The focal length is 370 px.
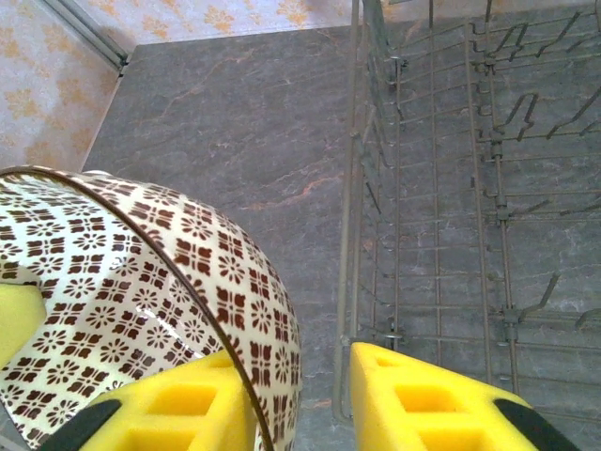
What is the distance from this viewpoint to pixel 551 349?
0.34m

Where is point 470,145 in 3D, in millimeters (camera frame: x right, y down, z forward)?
(199, -92, 436)

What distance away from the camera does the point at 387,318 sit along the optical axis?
0.40 m

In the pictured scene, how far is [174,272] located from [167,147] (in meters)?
0.60

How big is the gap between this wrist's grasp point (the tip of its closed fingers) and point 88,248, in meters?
0.09

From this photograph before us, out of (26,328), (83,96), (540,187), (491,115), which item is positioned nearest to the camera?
(26,328)

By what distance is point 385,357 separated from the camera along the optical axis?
0.268 ft

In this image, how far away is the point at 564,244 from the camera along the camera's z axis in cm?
36.7

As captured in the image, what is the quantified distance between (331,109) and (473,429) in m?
0.50

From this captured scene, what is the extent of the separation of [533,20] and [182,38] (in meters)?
0.57

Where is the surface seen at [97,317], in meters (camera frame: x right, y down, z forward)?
(-0.081, 0.037, 0.143)

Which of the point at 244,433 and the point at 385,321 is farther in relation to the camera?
the point at 385,321

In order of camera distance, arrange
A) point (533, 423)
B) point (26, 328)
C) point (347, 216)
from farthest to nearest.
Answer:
point (347, 216) > point (26, 328) > point (533, 423)

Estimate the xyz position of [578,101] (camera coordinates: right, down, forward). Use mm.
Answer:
(309, -137, 409)

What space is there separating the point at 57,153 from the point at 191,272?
79.0 cm

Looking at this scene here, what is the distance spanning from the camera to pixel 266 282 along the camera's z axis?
0.09 m

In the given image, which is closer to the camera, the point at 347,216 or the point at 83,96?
the point at 347,216

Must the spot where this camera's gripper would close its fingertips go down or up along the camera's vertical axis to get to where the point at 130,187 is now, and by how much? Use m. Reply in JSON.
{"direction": "up", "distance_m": 0.043}

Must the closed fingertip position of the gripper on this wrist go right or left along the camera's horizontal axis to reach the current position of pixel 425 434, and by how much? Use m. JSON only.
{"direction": "right", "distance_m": 0.019}

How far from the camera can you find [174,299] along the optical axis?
5.87 inches

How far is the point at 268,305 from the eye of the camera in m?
0.08

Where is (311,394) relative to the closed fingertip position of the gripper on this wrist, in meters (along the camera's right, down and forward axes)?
(0.007, 0.154, 0.309)

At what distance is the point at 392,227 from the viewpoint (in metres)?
0.43

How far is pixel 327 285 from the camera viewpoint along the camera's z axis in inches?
17.23

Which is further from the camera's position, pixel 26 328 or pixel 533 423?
pixel 26 328
